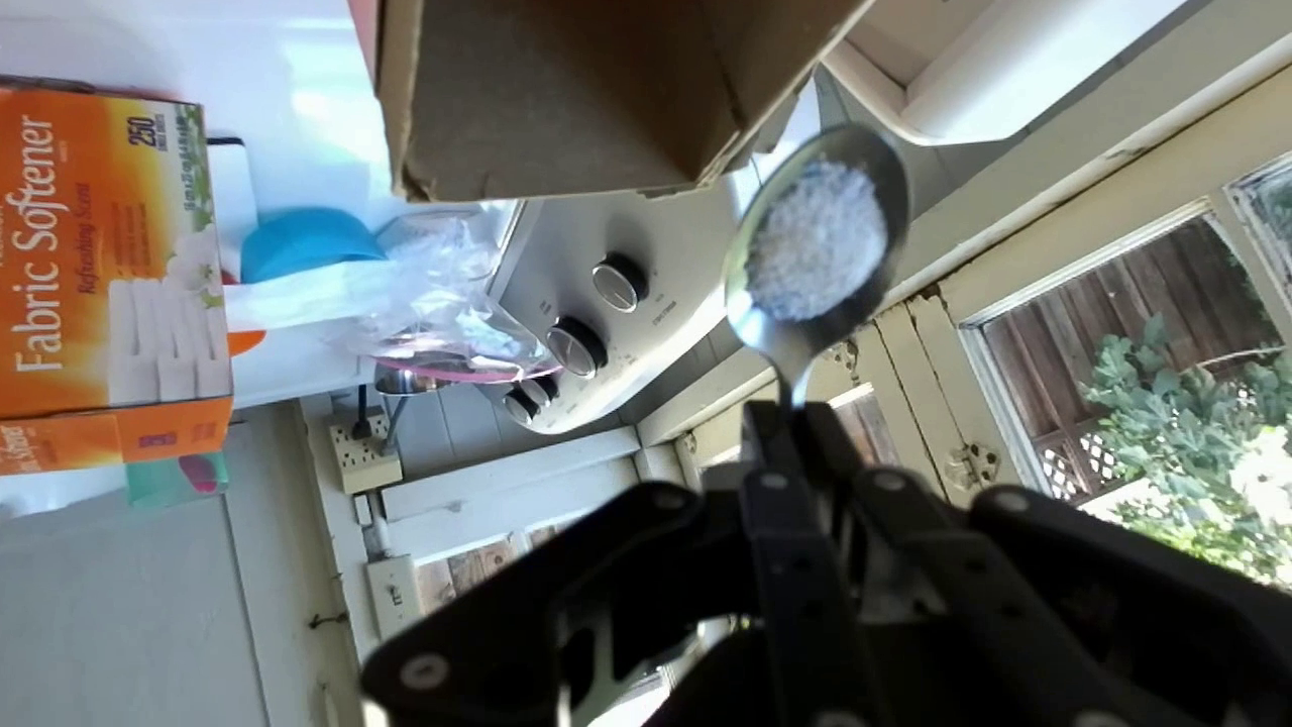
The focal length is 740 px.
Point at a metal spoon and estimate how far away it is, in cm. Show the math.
Location: (791, 341)
Edge pixels: (745, 343), (894, 151)
Size in the image = √((894 − 745)² + (343 − 151)²) = 243 px
True size ≈ 4.7 cm
Distance = focal length × true size ÷ size in the image = 740 × 4.7 ÷ 243 = 14.3 cm
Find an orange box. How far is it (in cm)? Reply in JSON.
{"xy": [114, 331], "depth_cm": 36.5}
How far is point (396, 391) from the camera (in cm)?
102.3
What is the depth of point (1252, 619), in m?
0.09
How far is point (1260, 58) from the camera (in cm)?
50.1
